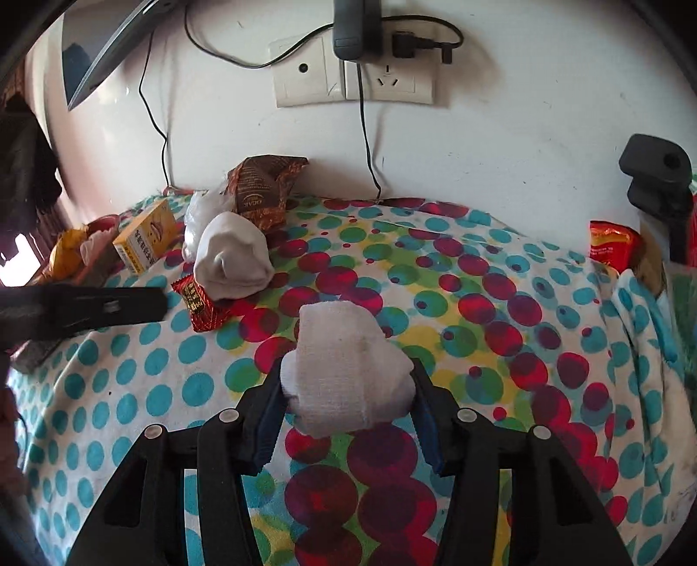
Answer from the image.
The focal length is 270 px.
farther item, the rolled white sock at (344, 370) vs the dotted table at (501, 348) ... dotted table
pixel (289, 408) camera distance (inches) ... 4
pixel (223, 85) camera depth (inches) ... 9
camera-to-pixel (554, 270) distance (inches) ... 8
